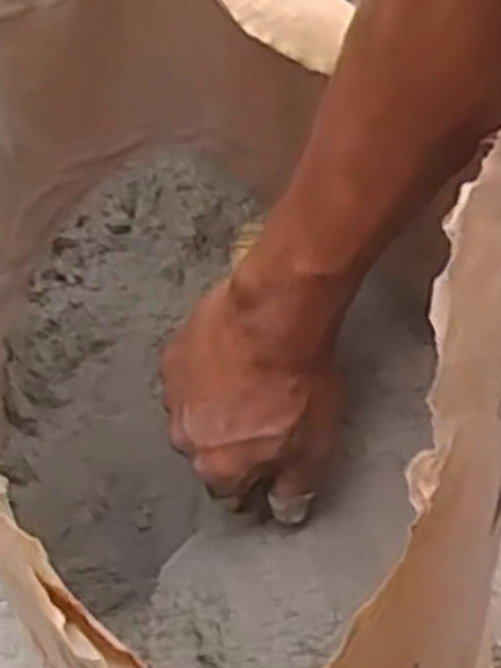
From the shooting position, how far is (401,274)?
52.8cm

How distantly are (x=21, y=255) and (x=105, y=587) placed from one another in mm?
206

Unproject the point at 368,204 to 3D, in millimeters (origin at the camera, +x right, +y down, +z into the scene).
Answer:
(44, -48, 376)

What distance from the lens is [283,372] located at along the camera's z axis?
1.409 ft

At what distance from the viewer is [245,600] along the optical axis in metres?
0.49

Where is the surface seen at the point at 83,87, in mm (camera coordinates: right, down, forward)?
(-84, -124, 531)

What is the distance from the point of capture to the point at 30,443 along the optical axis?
0.58 metres

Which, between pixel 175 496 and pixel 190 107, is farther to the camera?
pixel 175 496

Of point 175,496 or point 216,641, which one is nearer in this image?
point 216,641

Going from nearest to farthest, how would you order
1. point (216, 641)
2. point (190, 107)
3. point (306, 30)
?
1. point (306, 30)
2. point (216, 641)
3. point (190, 107)

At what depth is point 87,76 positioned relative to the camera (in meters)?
0.53

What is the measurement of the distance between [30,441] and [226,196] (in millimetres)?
180

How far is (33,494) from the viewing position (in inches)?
22.98

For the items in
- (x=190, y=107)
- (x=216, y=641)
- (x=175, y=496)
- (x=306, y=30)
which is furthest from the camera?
(x=175, y=496)

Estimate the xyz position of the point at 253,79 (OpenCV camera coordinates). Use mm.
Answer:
(3, -137, 556)

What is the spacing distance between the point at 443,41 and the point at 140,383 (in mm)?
317

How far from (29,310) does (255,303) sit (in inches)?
7.42

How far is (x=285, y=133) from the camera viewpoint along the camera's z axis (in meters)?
0.58

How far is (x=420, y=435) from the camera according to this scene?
0.51 meters

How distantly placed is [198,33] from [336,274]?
0.653ft

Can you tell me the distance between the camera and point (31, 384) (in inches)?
22.35

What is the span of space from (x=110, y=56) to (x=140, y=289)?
0.416ft

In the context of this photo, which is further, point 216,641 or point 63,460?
point 63,460
